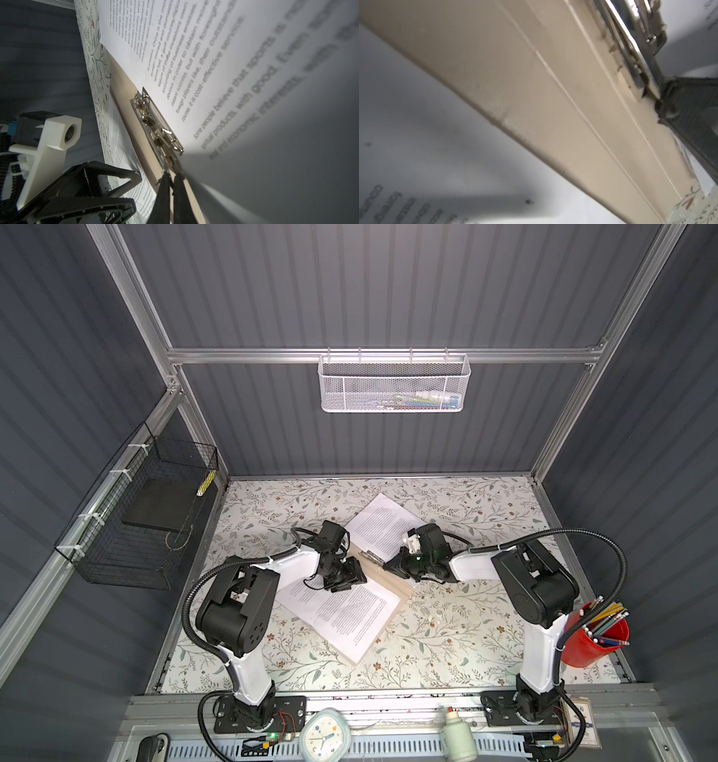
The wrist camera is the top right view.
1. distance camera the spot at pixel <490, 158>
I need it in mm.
81 mm
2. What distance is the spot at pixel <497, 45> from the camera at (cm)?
7.1 cm
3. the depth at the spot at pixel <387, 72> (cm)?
5.6 cm
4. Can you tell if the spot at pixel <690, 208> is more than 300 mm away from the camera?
no
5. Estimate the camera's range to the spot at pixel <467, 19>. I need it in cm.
6.4 cm
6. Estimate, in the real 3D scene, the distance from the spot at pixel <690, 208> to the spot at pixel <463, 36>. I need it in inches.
8.6 in
